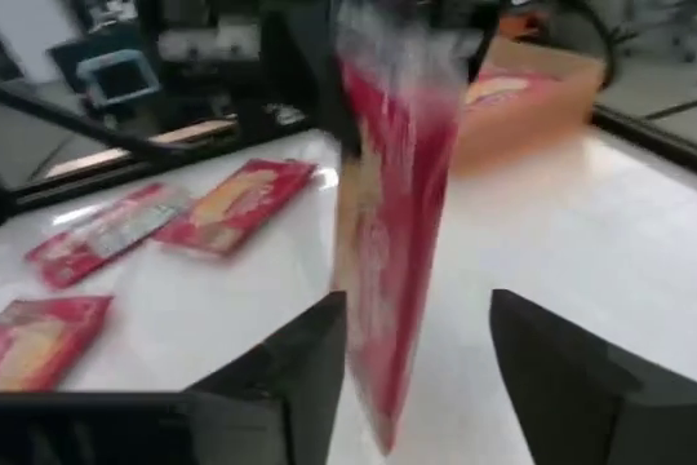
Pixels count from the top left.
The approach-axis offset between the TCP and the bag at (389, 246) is 4.8 centimetres.
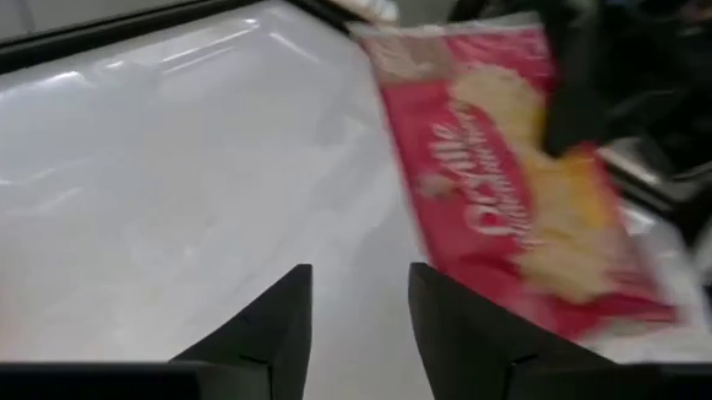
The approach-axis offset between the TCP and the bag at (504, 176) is 7.7 centimetres.
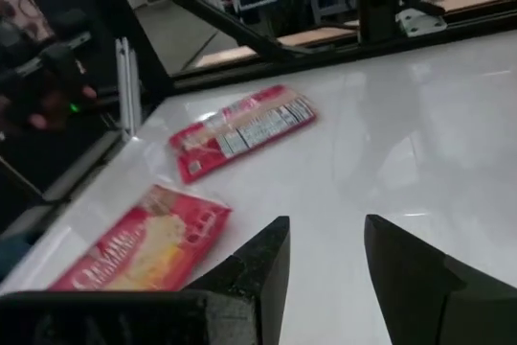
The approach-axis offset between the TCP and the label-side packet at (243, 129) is 24.2 centimetres.
